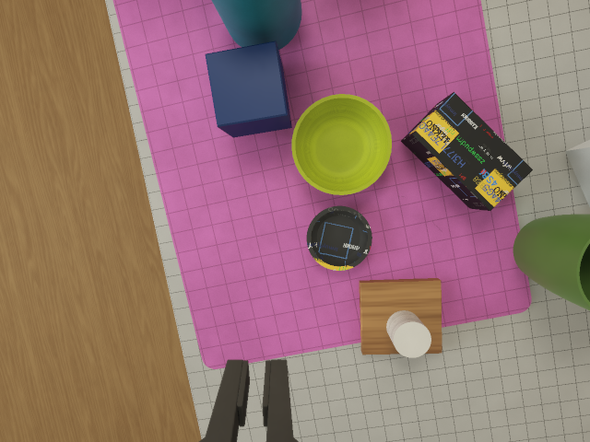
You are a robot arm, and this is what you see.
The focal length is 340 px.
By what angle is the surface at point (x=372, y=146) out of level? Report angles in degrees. 45
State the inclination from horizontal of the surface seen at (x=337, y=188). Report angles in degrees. 60
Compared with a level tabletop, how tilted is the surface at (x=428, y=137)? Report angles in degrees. 0
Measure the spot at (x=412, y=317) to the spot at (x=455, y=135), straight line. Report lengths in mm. 148
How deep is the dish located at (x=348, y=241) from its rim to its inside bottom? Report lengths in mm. 10
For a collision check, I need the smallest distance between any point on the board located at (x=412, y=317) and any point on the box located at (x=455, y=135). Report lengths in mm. 66
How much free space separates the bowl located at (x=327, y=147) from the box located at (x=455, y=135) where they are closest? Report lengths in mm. 13
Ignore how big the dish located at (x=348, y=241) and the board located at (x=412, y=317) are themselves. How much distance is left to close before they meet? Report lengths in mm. 16
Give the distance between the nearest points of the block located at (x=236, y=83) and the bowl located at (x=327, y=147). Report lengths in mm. 5
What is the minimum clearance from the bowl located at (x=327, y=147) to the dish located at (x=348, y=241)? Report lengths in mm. 13
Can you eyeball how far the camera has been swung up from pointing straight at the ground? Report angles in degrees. 6
